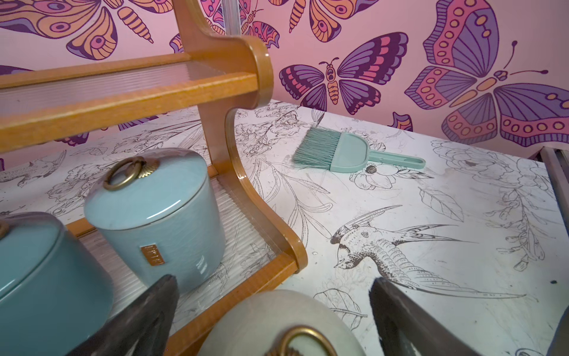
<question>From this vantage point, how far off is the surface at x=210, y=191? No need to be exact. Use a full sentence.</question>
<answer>The depth of the surface at x=210, y=191 is 15 cm.</answer>
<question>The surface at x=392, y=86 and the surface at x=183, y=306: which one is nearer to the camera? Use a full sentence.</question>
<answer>Looking at the surface at x=392, y=86 and the surface at x=183, y=306, what sits nearer the lens is the surface at x=183, y=306.</answer>
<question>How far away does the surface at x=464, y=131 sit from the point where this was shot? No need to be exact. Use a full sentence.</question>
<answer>The camera sees the surface at x=464, y=131 at a depth of 38 cm.</answer>
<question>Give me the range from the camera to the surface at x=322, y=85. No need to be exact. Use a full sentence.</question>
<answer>In camera coordinates, the surface at x=322, y=85 has a depth of 53 cm.</answer>
